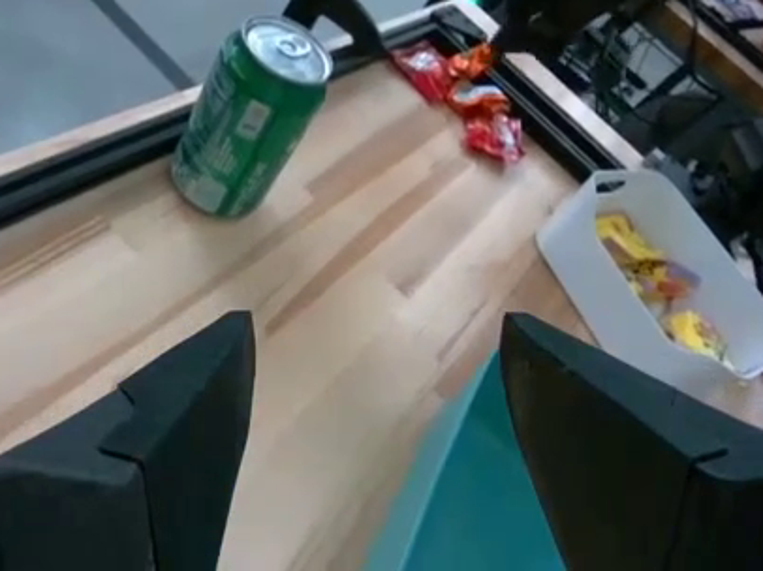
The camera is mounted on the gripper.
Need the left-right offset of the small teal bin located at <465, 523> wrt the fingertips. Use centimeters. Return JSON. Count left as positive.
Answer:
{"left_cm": -6.8}
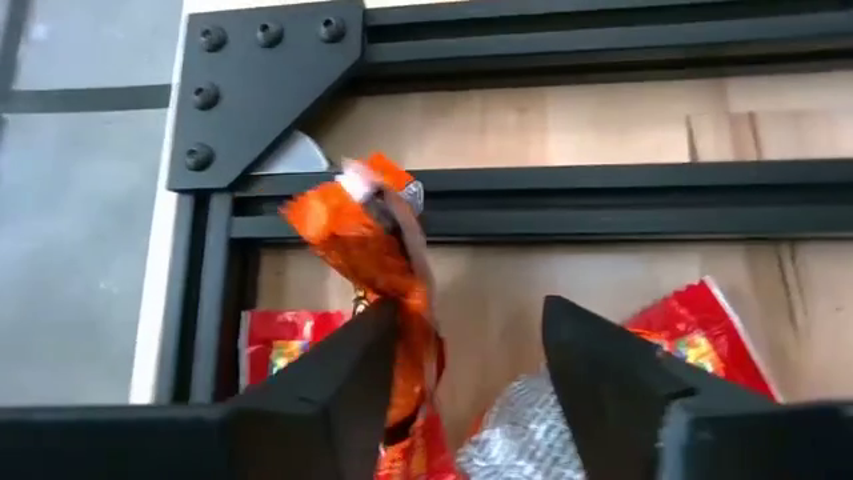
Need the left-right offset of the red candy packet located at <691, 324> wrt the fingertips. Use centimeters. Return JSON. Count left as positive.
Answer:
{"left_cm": -6.2}
